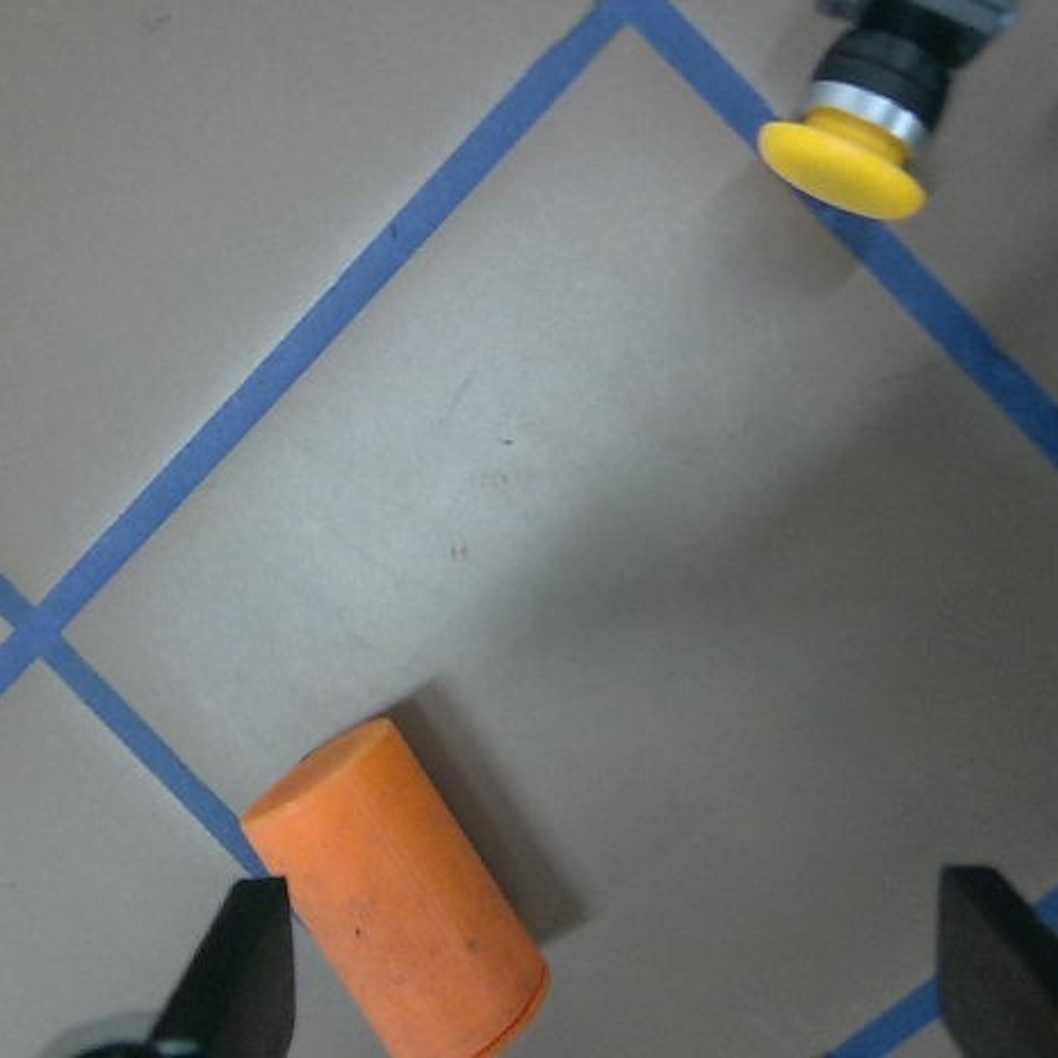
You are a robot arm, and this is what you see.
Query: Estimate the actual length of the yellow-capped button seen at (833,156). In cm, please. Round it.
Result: 4 centimetres.
